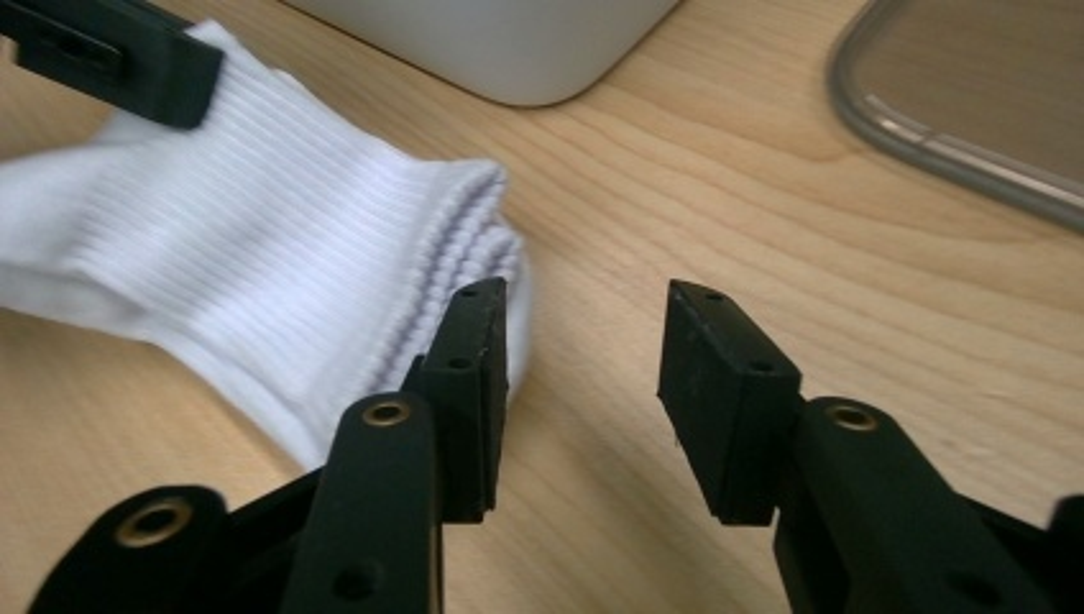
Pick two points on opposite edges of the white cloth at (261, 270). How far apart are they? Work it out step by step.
True size: about 8.1 cm
Endpoints: (207, 379), (337, 118)
Size in the image = sqrt((337 - 207)^2 + (379 - 118)^2) = 292 px
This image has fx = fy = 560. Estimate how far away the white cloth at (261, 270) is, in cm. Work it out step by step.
Depth = focal length * true size / size in the image = 560 * 8.1 / 292 = 15.5 cm
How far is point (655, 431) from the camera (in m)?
0.134
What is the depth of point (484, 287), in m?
0.100
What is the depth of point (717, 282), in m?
0.151
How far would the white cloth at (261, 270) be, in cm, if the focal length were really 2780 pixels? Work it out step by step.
Depth = focal length * true size / size in the image = 2780 * 8.1 / 292 = 77.1 cm
